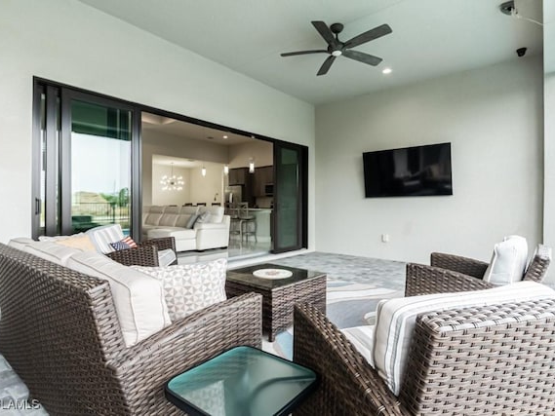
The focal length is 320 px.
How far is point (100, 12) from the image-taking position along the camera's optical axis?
139 inches

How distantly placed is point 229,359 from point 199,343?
132mm

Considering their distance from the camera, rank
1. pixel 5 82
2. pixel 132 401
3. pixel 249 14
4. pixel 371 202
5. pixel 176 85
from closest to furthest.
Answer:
pixel 132 401, pixel 5 82, pixel 249 14, pixel 176 85, pixel 371 202

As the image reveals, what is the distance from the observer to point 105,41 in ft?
11.7

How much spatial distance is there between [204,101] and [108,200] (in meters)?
1.93

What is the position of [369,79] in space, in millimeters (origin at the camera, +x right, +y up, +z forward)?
(1509, 2114, 5212)

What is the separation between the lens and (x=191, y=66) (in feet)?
14.6

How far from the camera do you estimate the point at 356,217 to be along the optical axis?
605 centimetres

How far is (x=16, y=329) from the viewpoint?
5.68ft

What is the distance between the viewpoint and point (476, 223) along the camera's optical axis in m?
4.78

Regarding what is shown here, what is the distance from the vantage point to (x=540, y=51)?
420 cm

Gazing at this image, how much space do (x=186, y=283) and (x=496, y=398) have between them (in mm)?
1040

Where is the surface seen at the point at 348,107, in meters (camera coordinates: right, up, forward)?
(1.38, 1.95, 6.16)

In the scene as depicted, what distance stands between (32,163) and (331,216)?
15.8 ft

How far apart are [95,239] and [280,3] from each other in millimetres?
2937

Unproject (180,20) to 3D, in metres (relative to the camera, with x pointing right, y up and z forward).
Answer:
(-1.10, 2.13, 3.66)

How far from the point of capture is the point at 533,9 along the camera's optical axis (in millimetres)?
3262

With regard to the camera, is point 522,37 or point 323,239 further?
point 323,239

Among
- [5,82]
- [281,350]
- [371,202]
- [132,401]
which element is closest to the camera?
[132,401]

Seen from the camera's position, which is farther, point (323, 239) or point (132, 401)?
point (323, 239)

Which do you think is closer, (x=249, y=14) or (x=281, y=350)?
(x=281, y=350)

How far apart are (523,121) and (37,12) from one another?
19.4 feet

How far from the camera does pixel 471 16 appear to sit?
3470mm
